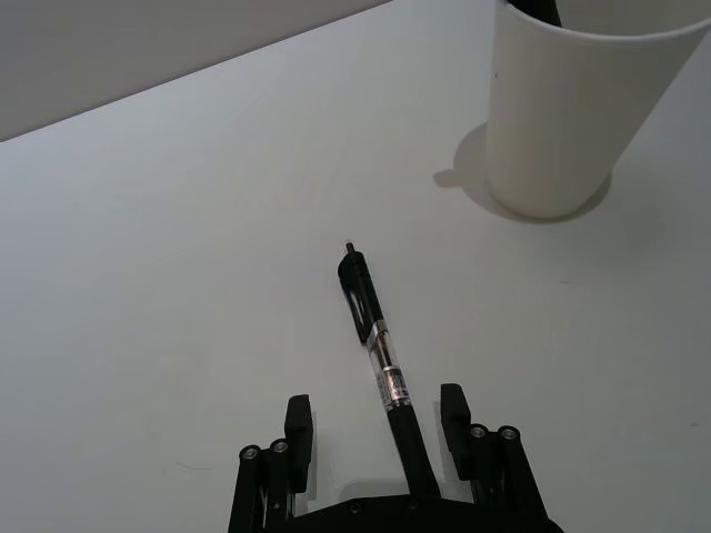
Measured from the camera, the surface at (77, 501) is 18cm away.
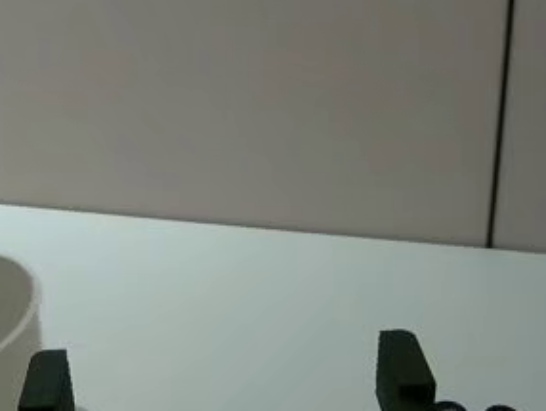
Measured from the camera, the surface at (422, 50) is 45cm away.
